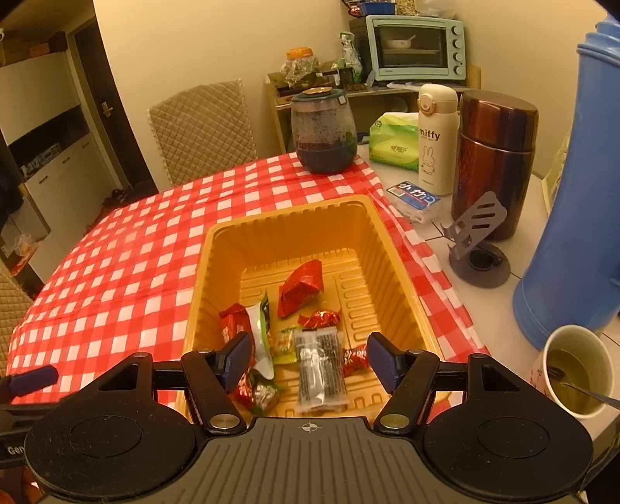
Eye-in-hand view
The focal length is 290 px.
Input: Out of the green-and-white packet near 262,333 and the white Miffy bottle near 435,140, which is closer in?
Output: It's the green-and-white packet.
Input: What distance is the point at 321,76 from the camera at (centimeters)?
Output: About 93.6 centimeters from the camera.
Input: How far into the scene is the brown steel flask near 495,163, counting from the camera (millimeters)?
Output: Approximately 288 millimeters.
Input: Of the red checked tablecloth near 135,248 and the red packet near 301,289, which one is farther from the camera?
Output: That would be the red checked tablecloth.
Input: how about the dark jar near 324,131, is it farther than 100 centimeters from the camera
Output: no
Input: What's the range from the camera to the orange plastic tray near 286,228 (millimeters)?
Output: The depth is 369 millimeters.
